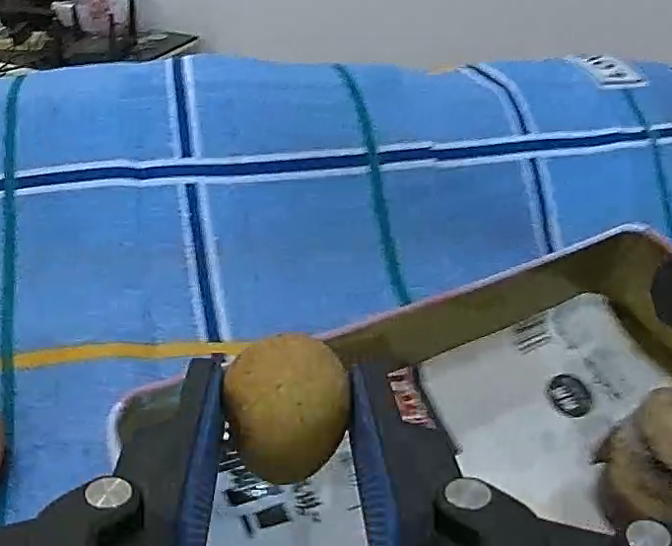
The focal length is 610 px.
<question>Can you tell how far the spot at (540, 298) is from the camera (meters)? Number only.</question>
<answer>0.210</answer>
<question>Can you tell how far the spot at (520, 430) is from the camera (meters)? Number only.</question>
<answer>0.191</answer>
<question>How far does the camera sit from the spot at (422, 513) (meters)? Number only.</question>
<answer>0.082</answer>
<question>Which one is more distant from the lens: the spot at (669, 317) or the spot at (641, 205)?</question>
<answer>spot at (641, 205)</answer>
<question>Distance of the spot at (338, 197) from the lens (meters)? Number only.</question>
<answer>0.248</answer>
